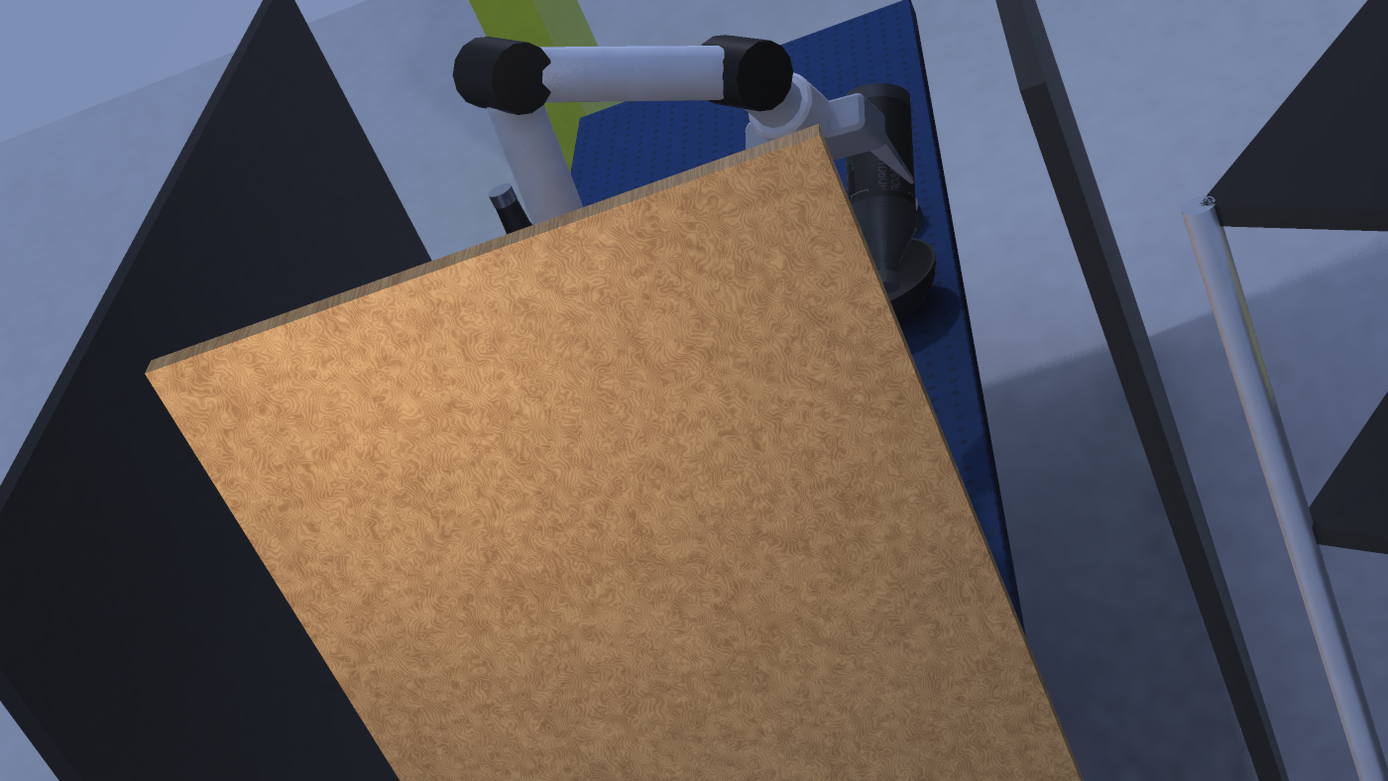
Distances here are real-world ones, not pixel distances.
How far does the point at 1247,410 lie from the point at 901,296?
101.3cm

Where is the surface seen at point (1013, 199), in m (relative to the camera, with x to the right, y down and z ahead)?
(0.612, -0.365, 4.011)

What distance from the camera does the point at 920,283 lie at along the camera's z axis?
2310 millimetres

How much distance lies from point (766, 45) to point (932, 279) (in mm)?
549

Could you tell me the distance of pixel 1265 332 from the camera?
10.926 feet

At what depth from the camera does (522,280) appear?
158.5 cm

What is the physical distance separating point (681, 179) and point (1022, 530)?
5.652 ft

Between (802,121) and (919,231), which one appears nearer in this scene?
(802,121)

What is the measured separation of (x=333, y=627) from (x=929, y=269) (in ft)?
2.83

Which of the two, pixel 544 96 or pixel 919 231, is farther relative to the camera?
pixel 919 231

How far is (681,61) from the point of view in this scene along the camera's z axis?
6.094 feet

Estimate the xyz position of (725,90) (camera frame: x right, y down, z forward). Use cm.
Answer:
(2.8, -26.8, 187.0)

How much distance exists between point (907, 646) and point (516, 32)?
3.02 metres

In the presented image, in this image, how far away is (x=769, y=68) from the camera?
1.87m

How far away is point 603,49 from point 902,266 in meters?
0.67

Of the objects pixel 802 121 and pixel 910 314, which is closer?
pixel 802 121

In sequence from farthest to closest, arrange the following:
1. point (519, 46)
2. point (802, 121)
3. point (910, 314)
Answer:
point (910, 314) > point (802, 121) > point (519, 46)

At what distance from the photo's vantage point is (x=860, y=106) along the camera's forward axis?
6.436ft

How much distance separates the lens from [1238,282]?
125.5 centimetres

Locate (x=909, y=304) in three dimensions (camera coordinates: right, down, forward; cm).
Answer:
(23.8, -9.5, 231.6)

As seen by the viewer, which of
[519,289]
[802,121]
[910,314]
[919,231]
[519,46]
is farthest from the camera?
[919,231]

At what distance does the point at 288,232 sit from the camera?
2857 millimetres

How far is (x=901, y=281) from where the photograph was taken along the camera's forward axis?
2.41 meters
